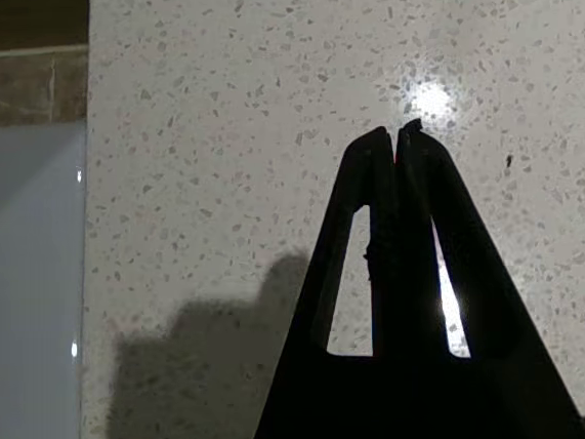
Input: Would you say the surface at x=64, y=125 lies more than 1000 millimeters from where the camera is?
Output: No.
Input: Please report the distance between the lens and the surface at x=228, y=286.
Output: 289 millimeters.
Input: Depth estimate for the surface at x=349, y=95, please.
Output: 300 millimeters.
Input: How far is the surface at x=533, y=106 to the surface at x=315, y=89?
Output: 100 millimeters.
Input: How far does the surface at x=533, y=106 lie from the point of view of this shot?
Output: 292 millimeters.
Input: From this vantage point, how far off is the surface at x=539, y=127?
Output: 290 millimeters.
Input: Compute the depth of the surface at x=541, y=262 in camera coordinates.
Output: 279 millimeters.
